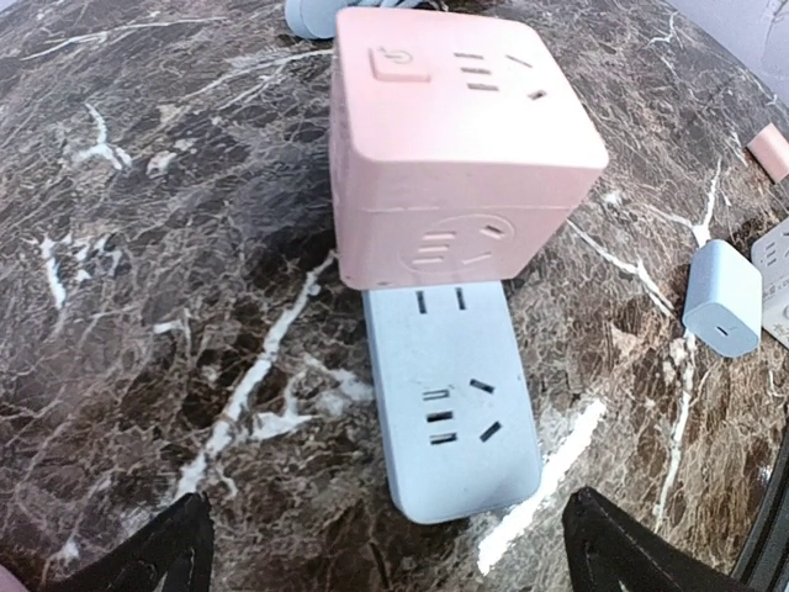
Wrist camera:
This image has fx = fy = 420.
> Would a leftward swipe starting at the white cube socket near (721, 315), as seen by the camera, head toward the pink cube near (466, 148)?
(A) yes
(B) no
(A)
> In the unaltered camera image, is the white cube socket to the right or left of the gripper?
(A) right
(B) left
(A)
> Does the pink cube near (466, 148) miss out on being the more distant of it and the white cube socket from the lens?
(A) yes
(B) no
(A)
